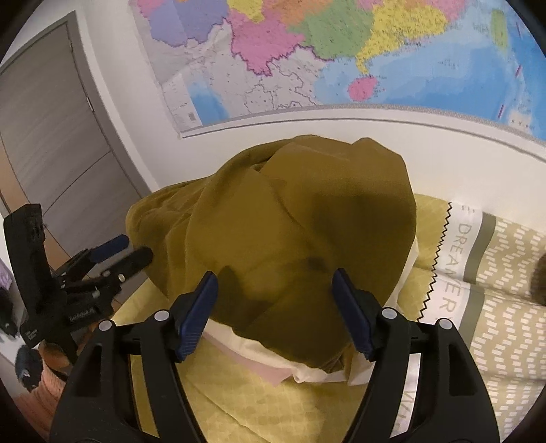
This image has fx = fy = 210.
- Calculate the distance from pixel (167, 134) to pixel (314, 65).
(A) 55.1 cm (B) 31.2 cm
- A
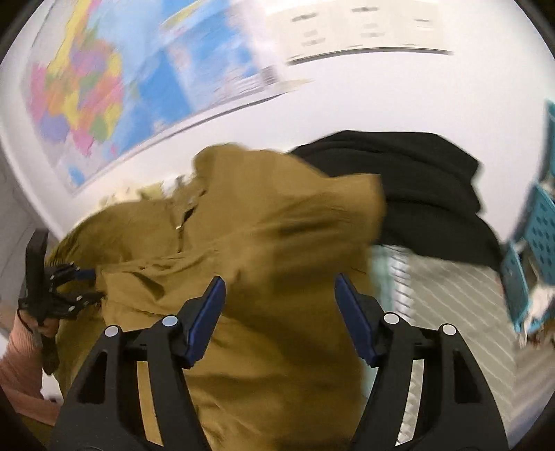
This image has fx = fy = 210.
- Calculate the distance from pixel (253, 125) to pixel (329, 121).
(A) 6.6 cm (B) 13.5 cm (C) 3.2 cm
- B
